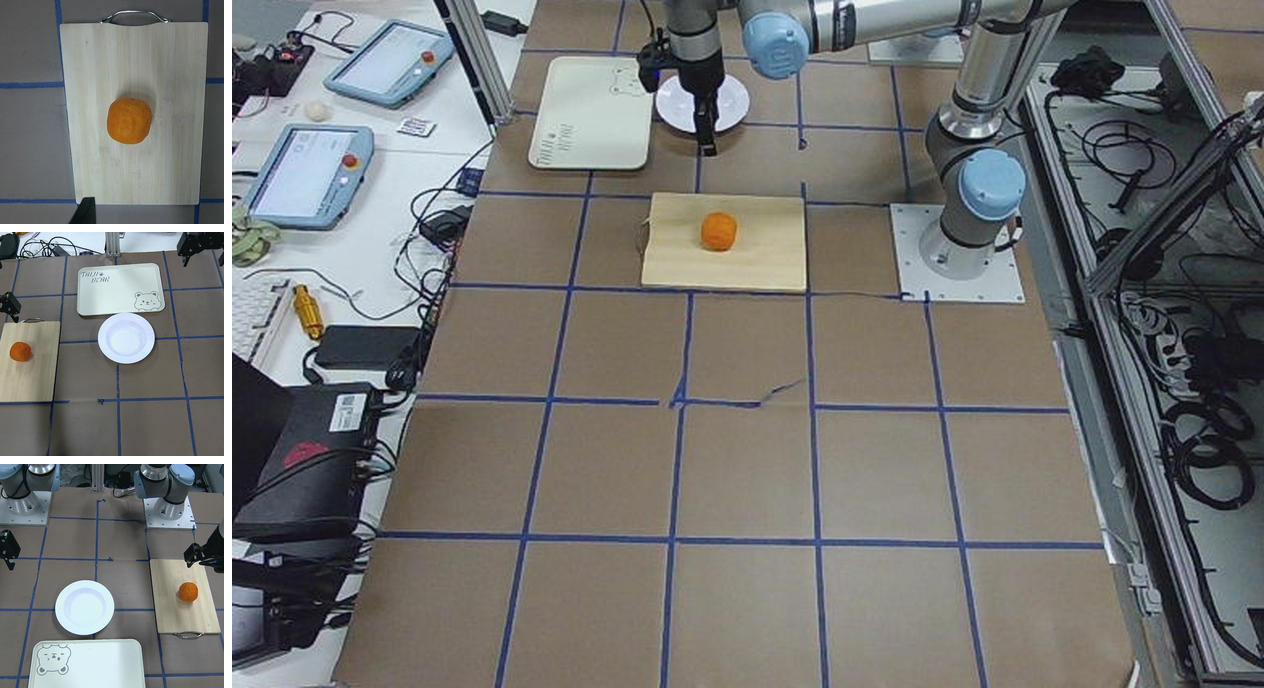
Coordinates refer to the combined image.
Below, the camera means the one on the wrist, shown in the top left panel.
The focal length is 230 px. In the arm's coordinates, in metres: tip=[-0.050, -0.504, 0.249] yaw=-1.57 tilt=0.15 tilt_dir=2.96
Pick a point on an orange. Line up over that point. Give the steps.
Orange: pixel (130, 120)
Where the gripper would land: (156, 115)
Gap right in the image ≈ -0.041 m
Gap up in the image ≈ 0.008 m, after correcting for the viewing angle (in raw pixels, the point is below the landing spot)
Image right, in the arm's axes = (cos(yaw), sin(yaw)) = (cos(-1.57), sin(-1.57)) = (0.001, -1.000)
Image up, in the arm's axes = (-sin(yaw), cos(yaw)) = (1.000, 0.001)
Move = gap right × image right + gap up × image up = -0.041 × (0.001, -1.000) + 0.008 × (1.000, 0.001) = (0.008, 0.041) m
Target = tip + move = (-0.050, -0.504) + (0.008, 0.041) = (-0.042, -0.463) m
Distance to move = √(0.008² + 0.041²) = 0.042 m
Lined up to begin with (within 0.02 m)? 0.042 ≥ 0.02, so no
